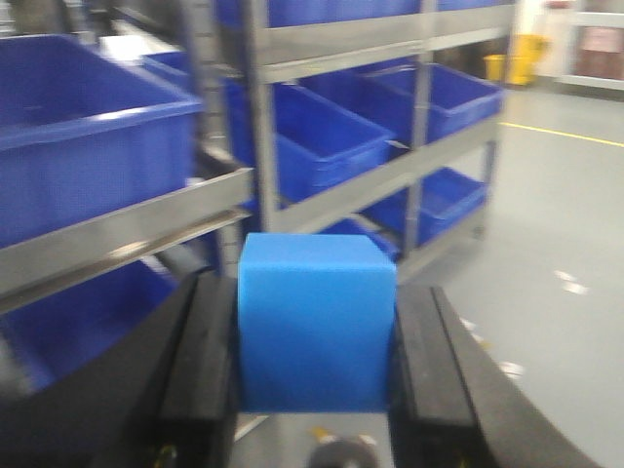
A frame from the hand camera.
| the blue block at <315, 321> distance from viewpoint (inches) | 4 |
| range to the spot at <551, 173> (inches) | 113 |
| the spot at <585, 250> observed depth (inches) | 83 |
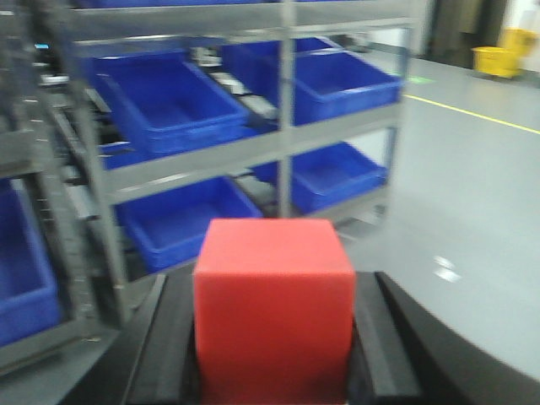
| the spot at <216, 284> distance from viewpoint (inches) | 3 |
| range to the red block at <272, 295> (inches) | 3 |
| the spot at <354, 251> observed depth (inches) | 72 |
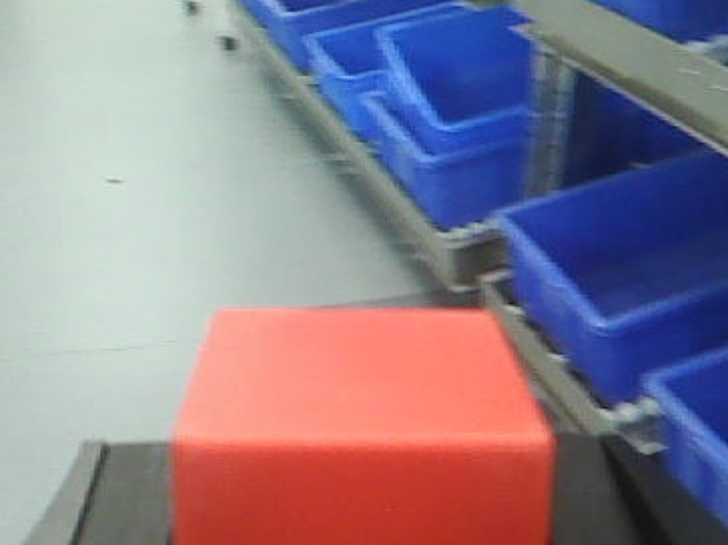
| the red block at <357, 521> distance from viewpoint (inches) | 3 |
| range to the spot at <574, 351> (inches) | 56 |
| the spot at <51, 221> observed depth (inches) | 88 |
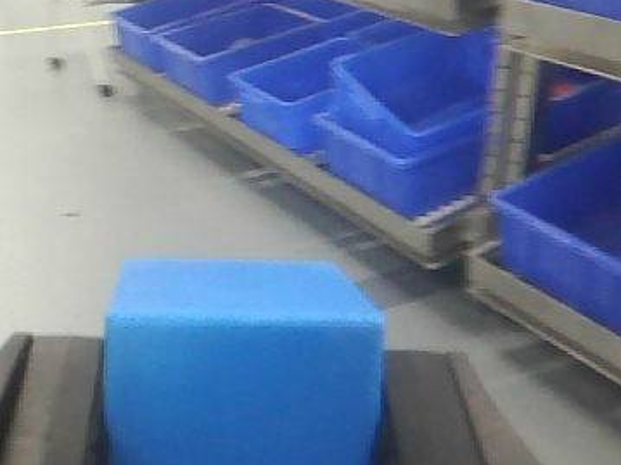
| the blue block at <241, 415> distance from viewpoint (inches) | 4 |
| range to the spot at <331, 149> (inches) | 80 |
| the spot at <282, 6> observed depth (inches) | 108 |
